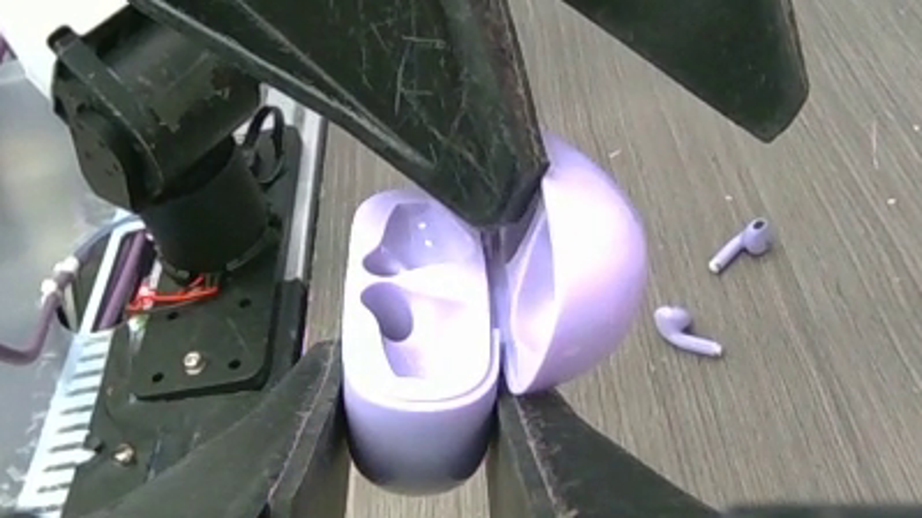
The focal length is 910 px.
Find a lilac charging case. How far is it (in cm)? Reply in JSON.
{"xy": [564, 269], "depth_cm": 11.1}
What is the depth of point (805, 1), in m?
0.545
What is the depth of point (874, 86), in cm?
47.7
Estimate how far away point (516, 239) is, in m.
0.124
